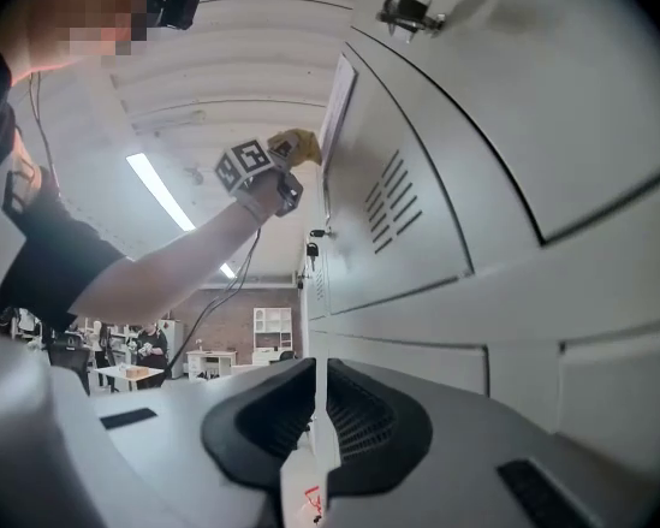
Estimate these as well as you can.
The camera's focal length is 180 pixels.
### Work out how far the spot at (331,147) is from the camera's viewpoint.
Maybe 0.289 m.

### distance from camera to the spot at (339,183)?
Approximately 0.262 m.

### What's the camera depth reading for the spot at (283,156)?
Maybe 0.322 m.

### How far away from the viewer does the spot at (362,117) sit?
Approximately 0.175 m.

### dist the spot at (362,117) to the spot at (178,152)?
1.942 m or so.

